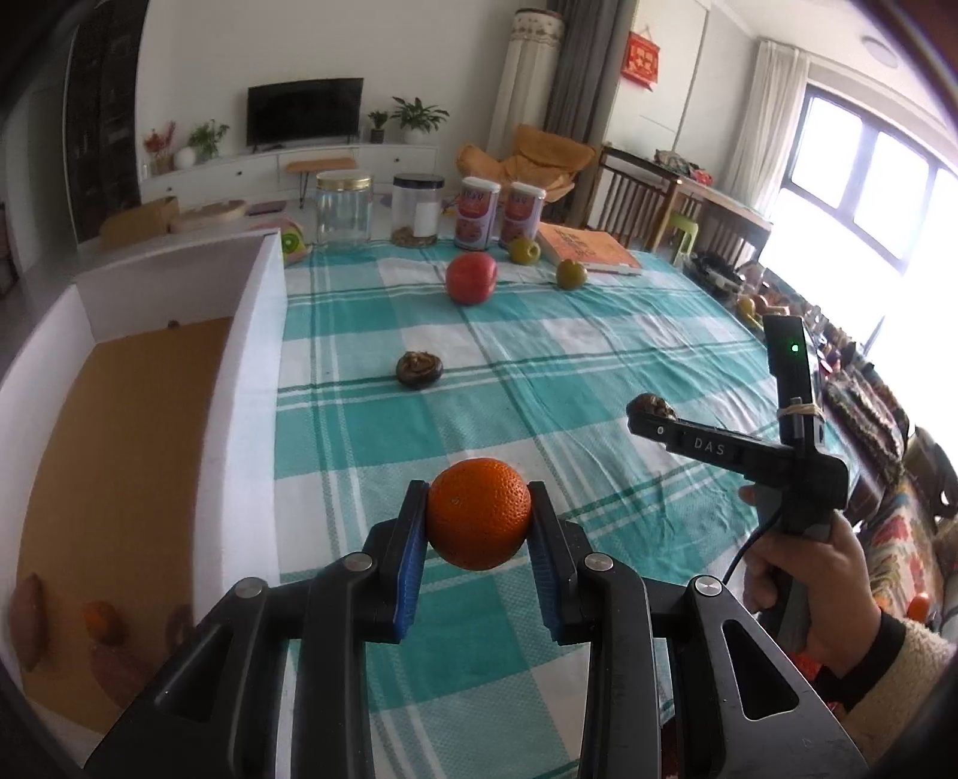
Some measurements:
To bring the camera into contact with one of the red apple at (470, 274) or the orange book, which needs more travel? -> the orange book
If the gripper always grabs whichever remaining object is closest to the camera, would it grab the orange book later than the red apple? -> yes
